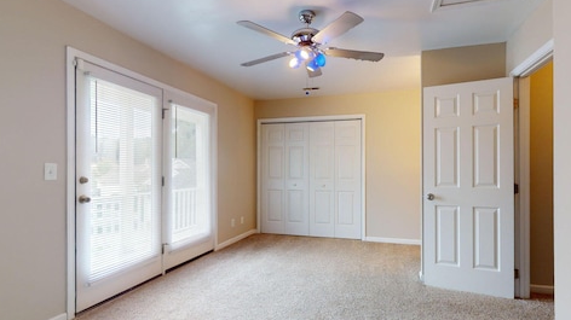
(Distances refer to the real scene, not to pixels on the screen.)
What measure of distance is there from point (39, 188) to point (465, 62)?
380cm

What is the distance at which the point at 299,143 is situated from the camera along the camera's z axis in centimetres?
527

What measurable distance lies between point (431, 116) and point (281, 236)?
10.7 feet

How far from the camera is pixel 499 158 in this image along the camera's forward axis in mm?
2609

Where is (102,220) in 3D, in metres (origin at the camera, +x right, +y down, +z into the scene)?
(-1.57, 0.53, 2.70)

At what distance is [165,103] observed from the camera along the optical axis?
3433 millimetres

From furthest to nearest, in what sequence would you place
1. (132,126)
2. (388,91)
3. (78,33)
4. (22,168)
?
(388,91), (132,126), (78,33), (22,168)

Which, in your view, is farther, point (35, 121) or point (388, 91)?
point (388, 91)

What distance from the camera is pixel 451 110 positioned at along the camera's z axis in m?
2.82

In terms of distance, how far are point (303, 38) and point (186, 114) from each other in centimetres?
200

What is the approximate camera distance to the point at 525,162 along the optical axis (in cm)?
260

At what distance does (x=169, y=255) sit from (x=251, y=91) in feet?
8.92

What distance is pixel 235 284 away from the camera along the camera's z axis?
3.03 metres

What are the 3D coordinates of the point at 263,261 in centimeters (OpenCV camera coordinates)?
(-26, 128, 377)

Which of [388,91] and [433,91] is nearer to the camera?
[433,91]

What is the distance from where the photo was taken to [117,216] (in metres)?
2.85

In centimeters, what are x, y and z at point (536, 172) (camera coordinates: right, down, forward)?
(239, 12, 269)

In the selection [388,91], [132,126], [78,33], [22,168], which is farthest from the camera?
[388,91]

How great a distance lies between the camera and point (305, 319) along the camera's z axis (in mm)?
2287

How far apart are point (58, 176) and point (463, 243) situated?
3473 mm

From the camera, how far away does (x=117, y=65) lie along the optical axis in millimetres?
2871

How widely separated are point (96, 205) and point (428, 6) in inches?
123

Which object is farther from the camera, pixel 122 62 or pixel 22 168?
pixel 122 62
